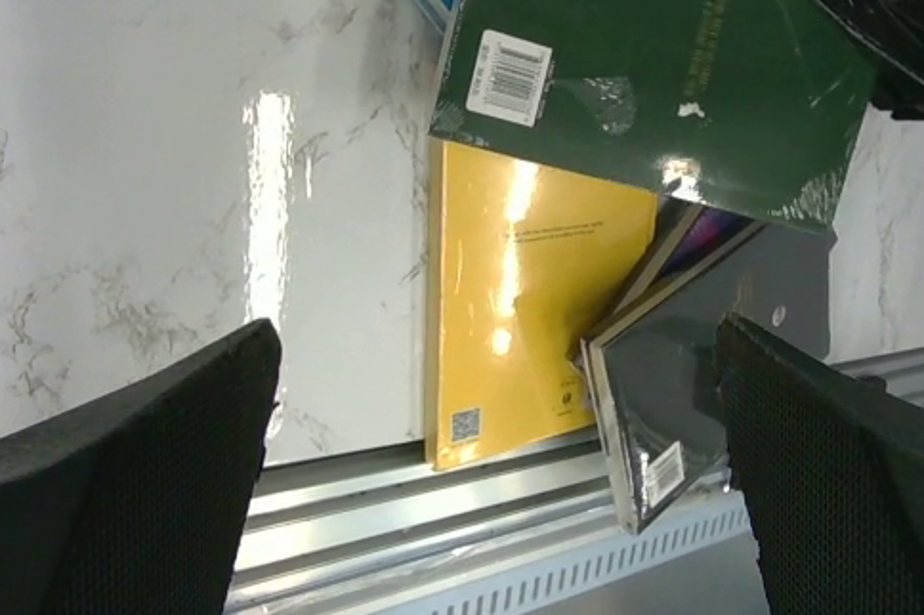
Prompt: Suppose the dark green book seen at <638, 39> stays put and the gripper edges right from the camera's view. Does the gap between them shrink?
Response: yes

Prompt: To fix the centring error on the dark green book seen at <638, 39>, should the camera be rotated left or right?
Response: right

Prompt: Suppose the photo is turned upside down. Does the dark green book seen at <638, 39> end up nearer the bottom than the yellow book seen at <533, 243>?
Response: yes

